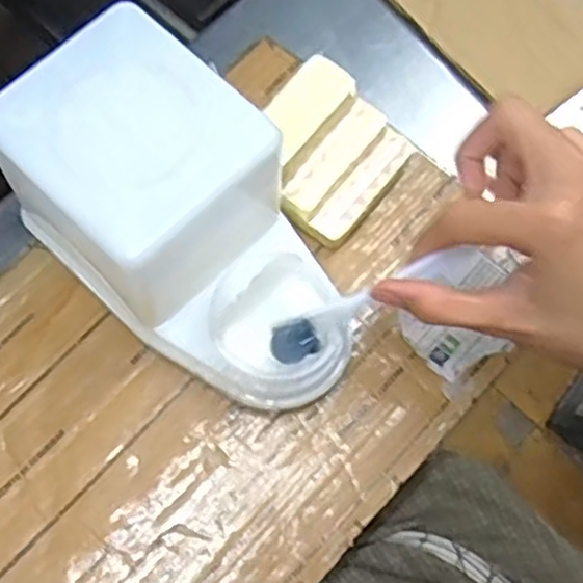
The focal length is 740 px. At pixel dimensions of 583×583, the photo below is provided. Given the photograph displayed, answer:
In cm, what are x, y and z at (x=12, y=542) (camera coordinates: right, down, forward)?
(-14.1, 12.7, 35.8)

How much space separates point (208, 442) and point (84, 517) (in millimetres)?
74

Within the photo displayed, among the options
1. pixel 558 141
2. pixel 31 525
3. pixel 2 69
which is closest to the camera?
pixel 558 141

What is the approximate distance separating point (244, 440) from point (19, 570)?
0.130 m

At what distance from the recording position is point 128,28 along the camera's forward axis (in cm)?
35.2

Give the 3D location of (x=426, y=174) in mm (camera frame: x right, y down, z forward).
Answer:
(78, -67, 448)

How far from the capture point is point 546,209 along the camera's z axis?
30.9cm

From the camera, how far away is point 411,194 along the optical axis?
44.7 centimetres

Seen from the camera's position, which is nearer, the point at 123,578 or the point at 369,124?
the point at 123,578

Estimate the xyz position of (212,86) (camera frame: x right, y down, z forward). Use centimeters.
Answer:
(-3.6, -9.1, 34.1)

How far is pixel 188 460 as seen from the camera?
1.247 feet

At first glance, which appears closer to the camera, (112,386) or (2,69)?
(112,386)

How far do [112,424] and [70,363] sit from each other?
0.042 metres

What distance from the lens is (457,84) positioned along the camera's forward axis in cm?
48.5

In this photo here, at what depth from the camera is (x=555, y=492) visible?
1.187m

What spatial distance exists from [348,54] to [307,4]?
0.142 ft

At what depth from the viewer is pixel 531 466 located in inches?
46.85

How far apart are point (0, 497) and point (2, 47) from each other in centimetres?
61.3

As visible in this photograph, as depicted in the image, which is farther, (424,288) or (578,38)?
(578,38)

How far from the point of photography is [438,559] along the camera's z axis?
1.431ft

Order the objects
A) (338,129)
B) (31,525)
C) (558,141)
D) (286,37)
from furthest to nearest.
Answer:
1. (286,37)
2. (338,129)
3. (31,525)
4. (558,141)

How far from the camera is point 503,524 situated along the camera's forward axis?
1.597 feet

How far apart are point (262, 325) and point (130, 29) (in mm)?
155
